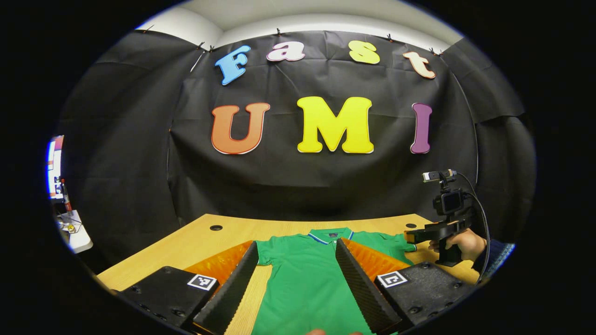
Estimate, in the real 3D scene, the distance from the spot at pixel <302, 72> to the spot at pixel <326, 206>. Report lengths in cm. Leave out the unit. 73.6
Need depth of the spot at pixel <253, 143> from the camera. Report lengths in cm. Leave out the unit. 64.4
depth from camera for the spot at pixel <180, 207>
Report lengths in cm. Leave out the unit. 64.7
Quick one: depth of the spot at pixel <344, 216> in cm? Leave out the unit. 63.2
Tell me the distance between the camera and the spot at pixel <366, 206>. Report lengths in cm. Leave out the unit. 61.5
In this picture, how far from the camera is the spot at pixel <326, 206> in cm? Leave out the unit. 63.5
